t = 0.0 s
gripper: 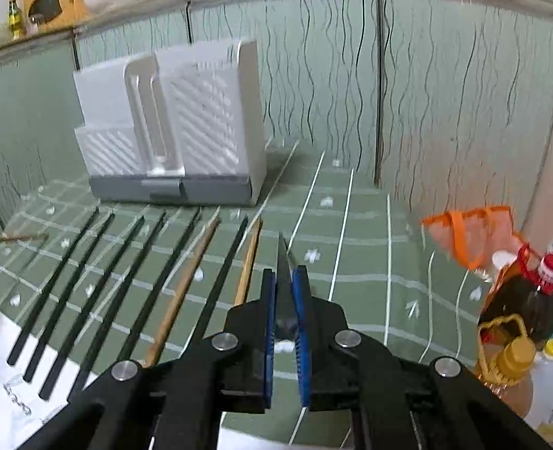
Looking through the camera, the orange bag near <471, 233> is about 0.594 m away.
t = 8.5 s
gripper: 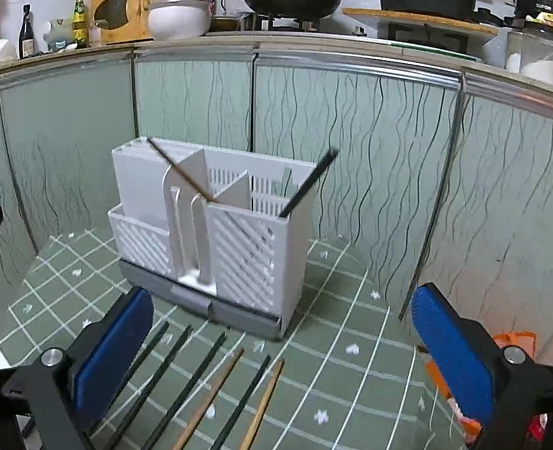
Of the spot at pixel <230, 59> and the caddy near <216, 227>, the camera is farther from the spot at pixel <230, 59>.
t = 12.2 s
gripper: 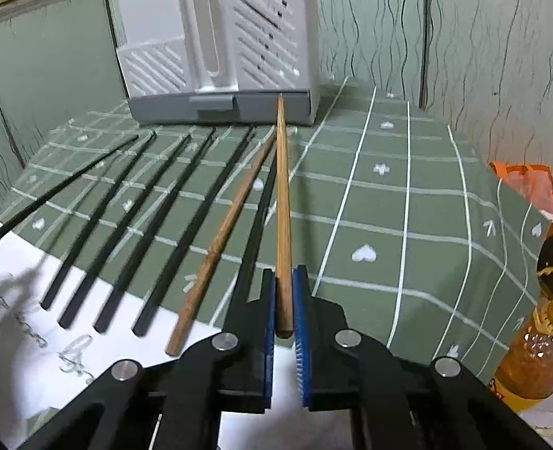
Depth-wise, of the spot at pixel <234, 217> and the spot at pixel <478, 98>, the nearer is the spot at pixel <234, 217>.
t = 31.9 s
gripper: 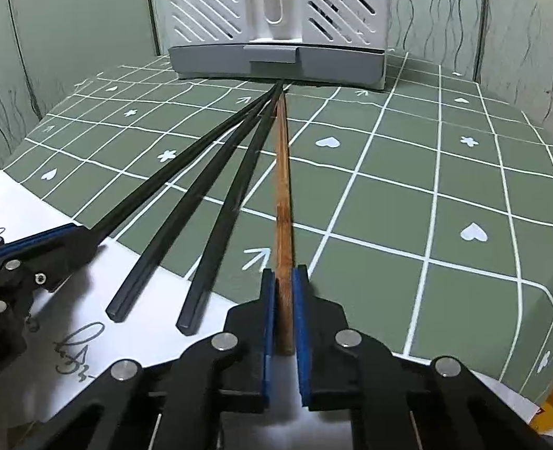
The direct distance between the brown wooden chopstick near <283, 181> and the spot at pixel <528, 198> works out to 0.155 m.
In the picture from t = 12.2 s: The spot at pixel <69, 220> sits 0.251 m from the camera.
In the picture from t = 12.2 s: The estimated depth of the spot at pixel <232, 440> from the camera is 0.123 m.
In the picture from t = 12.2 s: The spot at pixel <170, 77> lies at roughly 0.334 m from the camera.
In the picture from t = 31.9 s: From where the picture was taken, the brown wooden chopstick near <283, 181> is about 0.176 m away.
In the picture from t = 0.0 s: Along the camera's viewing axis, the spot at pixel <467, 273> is 0.289 m out.
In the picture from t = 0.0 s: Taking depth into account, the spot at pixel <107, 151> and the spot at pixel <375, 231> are 0.336 m apart.
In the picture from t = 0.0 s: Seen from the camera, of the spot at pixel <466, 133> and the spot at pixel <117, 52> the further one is the spot at pixel <117, 52>.
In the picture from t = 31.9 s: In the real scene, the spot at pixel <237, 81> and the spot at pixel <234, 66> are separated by 0.016 m, point to point.
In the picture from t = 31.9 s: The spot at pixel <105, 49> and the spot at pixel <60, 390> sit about 0.910 m from each other.
